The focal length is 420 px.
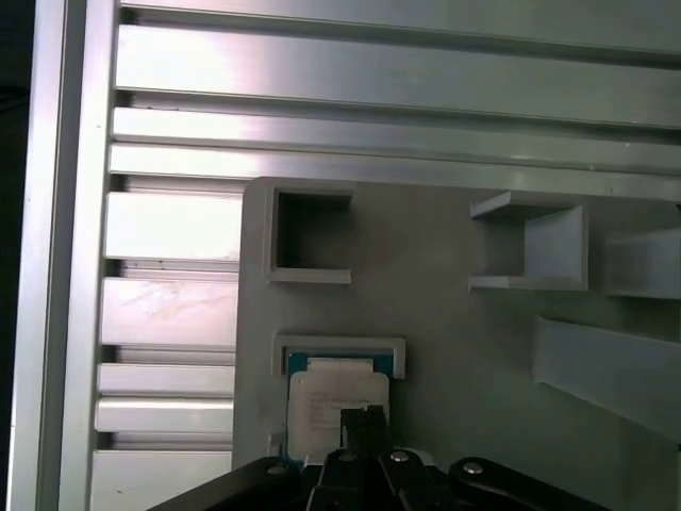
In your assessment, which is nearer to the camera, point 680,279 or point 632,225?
point 680,279

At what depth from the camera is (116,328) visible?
195 millimetres

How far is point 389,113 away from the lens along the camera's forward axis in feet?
0.68

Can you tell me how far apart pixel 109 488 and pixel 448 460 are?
15.8cm

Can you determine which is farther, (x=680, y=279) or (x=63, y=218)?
(x=63, y=218)

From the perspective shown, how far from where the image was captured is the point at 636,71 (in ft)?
0.71

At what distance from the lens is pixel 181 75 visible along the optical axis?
0.656 feet

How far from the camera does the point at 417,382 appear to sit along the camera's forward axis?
0.648 feet

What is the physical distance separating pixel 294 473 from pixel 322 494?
14 millimetres

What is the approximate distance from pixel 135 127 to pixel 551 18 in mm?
215

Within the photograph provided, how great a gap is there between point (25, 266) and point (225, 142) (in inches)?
4.23

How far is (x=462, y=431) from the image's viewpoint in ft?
0.65

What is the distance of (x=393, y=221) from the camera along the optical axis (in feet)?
0.65

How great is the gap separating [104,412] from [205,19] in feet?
0.63

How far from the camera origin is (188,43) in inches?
7.89

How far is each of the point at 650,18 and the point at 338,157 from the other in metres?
0.18

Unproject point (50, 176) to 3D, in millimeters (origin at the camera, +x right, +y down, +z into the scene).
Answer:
(-133, -39, 193)

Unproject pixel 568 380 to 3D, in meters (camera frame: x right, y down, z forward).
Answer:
(0.099, 0.052, 0.180)

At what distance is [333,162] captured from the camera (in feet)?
0.67

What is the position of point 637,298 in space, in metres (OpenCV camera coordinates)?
(0.149, 0.019, 0.208)
